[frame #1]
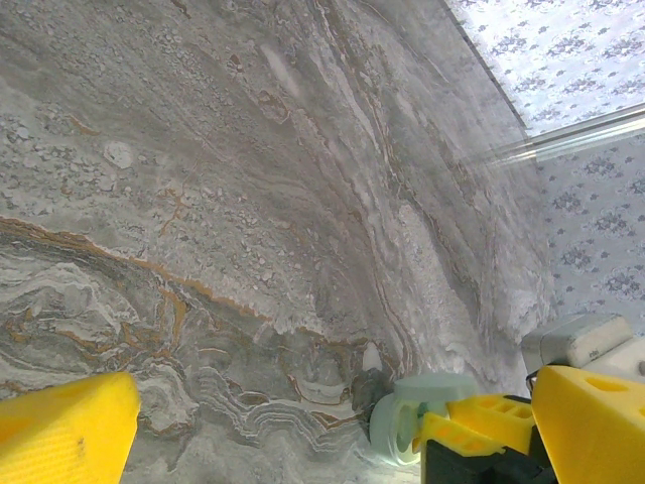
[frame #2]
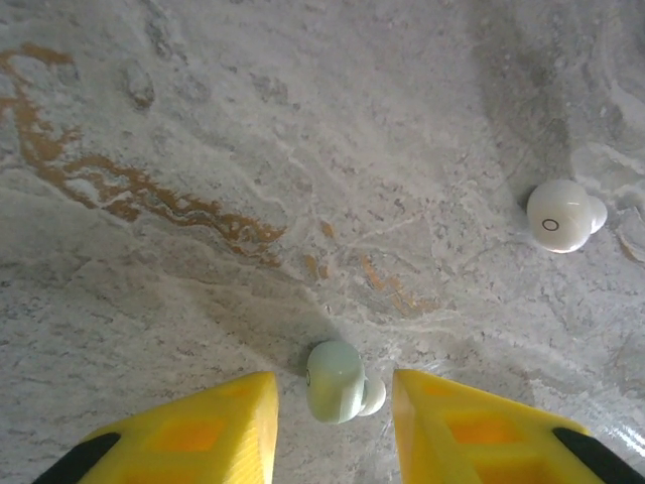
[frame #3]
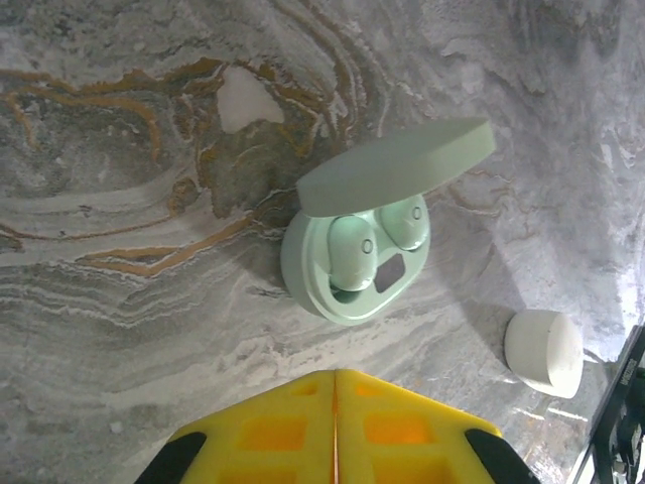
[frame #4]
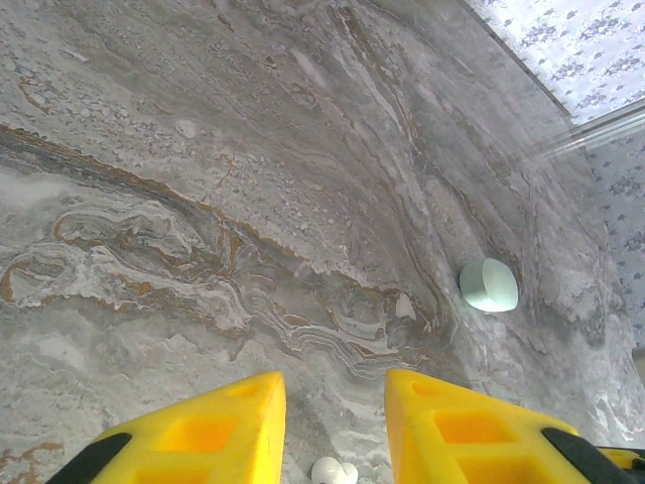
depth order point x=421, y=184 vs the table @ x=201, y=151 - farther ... point x=421, y=184
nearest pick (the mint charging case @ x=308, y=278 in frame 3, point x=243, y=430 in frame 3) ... point x=243, y=430 in frame 3
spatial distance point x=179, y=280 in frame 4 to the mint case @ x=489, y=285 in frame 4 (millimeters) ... 238
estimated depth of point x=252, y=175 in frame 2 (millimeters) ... 82
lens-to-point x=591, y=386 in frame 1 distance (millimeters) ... 76
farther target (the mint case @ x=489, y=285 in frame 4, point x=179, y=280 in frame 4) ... mint case @ x=489, y=285 in frame 4
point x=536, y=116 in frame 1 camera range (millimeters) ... 758
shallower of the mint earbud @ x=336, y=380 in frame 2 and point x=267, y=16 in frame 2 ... point x=267, y=16 in frame 2
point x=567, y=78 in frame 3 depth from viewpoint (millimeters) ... 285
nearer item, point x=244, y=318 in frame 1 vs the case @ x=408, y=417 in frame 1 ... point x=244, y=318 in frame 1
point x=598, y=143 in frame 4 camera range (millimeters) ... 803
